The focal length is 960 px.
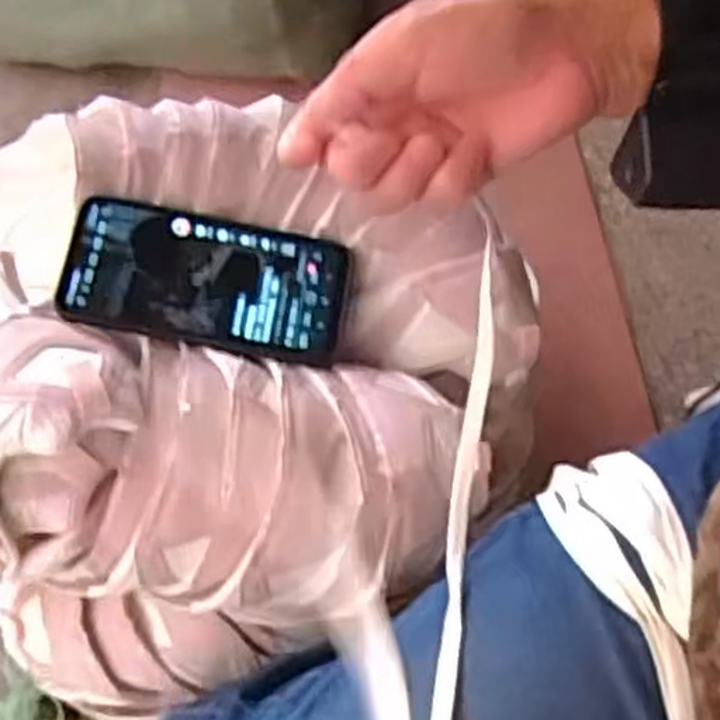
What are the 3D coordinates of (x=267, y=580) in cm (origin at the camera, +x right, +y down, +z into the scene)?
(-4.8, 11.3, 54.1)

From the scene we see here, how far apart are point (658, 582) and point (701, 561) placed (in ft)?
0.090

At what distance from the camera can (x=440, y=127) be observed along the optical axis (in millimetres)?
369

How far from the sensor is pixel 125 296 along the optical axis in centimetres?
56.5

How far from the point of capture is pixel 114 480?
533 millimetres

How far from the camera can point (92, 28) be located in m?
1.137

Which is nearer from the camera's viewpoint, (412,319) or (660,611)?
(660,611)

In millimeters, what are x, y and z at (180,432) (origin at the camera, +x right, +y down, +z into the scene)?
(-92, 34, 514)

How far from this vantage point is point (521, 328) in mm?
626

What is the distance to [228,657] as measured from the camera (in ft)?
2.261

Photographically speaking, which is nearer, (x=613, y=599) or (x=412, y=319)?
(x=613, y=599)

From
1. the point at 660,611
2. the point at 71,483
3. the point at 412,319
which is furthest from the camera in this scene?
the point at 412,319

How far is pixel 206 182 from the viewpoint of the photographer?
59.9cm

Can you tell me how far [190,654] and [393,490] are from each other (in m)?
0.235

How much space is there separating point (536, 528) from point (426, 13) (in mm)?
255

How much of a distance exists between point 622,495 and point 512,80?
0.211 m

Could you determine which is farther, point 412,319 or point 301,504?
point 412,319

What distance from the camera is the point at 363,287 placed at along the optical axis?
2.009ft

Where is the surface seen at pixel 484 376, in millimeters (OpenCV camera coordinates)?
(58, 6, 452)

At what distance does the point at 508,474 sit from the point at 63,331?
34.5 centimetres

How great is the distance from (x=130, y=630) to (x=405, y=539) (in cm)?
23.3

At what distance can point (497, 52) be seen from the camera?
0.333 meters

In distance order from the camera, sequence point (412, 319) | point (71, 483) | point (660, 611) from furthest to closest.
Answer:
1. point (412, 319)
2. point (71, 483)
3. point (660, 611)
